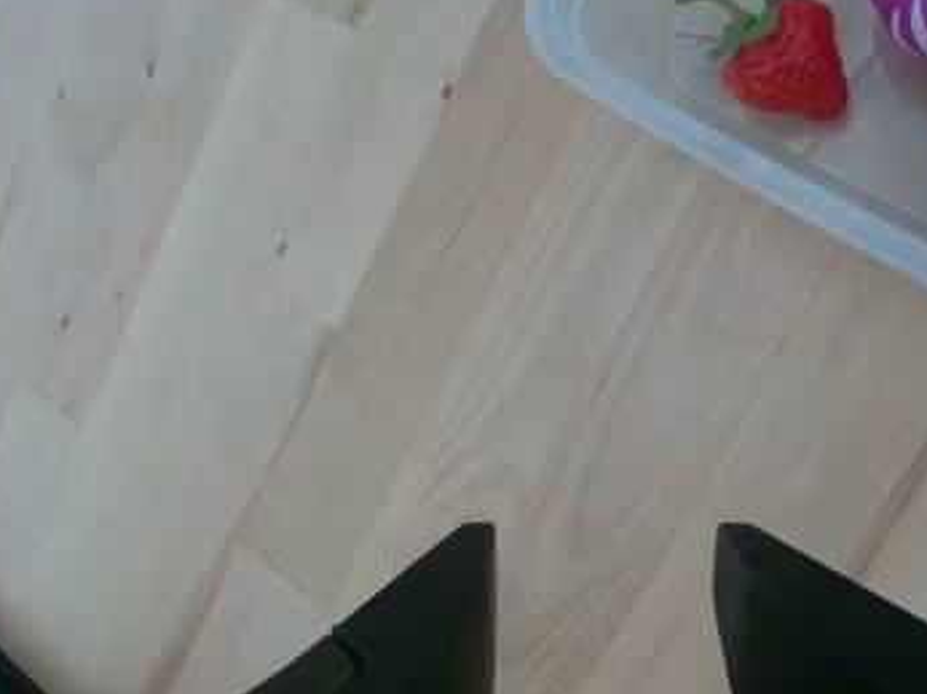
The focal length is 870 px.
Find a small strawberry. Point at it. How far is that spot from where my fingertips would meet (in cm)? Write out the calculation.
Where the fingertips would meet: pixel (612, 570), depth ~ 11.0 cm
Small strawberry: pixel (778, 49), depth ~ 22.6 cm
Ahead = object depth - fingertip depth = 22.6 - 11.0 = 11.6 cm
Right of the fingertips ~ 5.4 cm
Down from the fingertips ~ -11.6 cm
Total distance = sqrt(ahead**2 + right**2 + down**2) = sqrt(11.6**2 + 5.4**2 + (-11.6)**2) = 17.3 cm
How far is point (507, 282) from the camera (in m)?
0.288
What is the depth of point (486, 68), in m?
0.289
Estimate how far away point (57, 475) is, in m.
0.371
